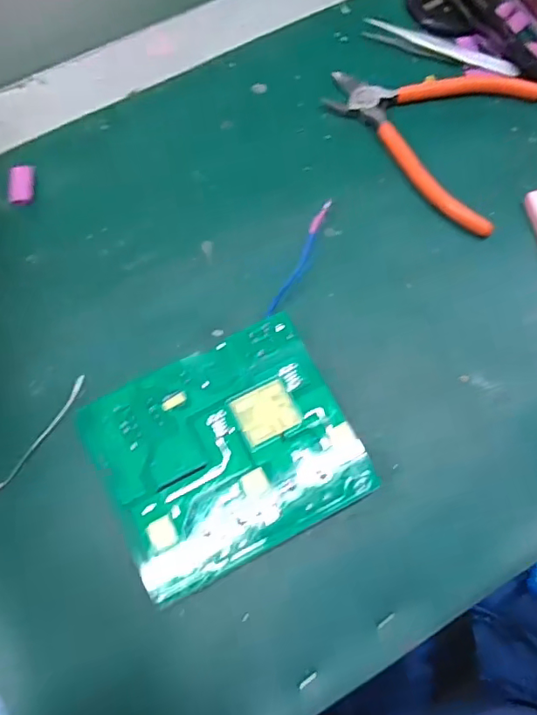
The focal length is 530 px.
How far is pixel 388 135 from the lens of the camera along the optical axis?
36.2 centimetres

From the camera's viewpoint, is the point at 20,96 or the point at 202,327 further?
the point at 20,96

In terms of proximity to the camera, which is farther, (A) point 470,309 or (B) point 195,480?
(A) point 470,309

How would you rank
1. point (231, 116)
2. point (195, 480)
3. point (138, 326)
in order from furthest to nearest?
point (231, 116) → point (138, 326) → point (195, 480)

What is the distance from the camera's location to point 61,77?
1.287ft

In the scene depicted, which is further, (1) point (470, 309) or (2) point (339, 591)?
(1) point (470, 309)

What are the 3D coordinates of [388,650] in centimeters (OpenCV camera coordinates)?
(6.5, 15.9, 27.4)

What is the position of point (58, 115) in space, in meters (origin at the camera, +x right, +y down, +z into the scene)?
(-0.141, -0.163, 0.378)

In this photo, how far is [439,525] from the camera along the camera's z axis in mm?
293

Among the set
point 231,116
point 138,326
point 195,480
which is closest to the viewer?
point 195,480

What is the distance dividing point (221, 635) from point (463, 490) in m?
0.158

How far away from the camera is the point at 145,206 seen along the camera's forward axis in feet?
1.160

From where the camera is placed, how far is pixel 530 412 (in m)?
0.311

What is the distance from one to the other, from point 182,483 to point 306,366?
94 mm

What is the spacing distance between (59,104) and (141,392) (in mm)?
220

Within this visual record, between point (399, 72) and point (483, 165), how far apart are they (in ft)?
0.301

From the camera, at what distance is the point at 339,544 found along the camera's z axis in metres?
0.289

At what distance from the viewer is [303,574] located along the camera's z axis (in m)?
0.286

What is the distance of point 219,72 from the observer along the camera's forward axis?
38.9 cm

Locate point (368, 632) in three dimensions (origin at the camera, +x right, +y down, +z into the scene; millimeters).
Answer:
(54, 150, 276)

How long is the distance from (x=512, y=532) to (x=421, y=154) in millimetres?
254

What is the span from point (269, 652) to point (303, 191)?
0.281 m

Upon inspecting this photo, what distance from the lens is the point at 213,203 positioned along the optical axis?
0.357 m
